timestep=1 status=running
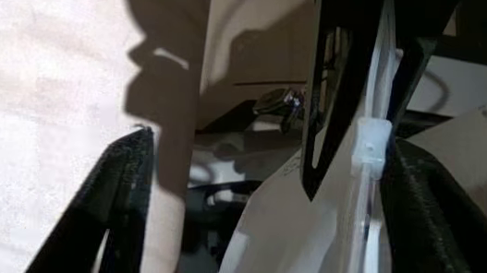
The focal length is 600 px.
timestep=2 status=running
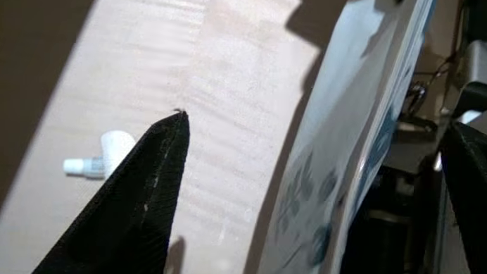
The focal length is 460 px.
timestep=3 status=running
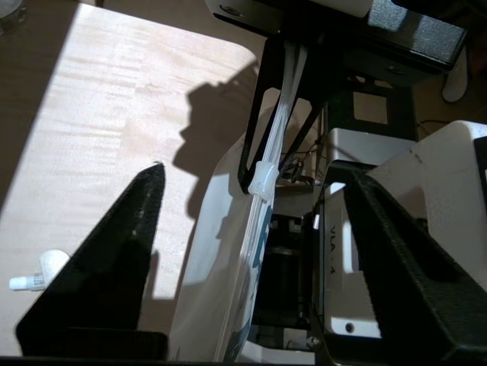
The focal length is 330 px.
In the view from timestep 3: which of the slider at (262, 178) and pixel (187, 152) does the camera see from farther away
Of the slider at (262, 178) and pixel (187, 152), the more remote from the camera is pixel (187, 152).
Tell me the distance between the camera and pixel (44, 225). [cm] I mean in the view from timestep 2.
Looking through the camera, pixel (44, 225) is about 28.6 cm away.
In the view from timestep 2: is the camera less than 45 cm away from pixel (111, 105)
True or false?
true
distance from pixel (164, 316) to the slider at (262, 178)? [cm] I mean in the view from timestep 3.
The direct distance between pixel (164, 316) and the slider at (262, 178) works out to 20.0 cm.
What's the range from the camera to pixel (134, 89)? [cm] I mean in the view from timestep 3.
The distance between the camera and pixel (134, 89) comes out to 32.2 cm.
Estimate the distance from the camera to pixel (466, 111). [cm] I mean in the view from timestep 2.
The z-distance from the camera to pixel (466, 111) is 46.7 cm.
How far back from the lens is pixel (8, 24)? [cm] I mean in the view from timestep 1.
Pixel (8, 24) has a depth from the camera of 30.4 cm.
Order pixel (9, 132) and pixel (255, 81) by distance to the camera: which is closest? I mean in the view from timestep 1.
Comparing how far pixel (9, 132) and pixel (255, 81) are from the camera, the nearer is pixel (9, 132).
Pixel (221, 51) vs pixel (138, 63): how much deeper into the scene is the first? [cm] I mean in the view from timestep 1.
Along the optical axis, pixel (221, 51) lies beyond pixel (138, 63) by 84.4 cm.
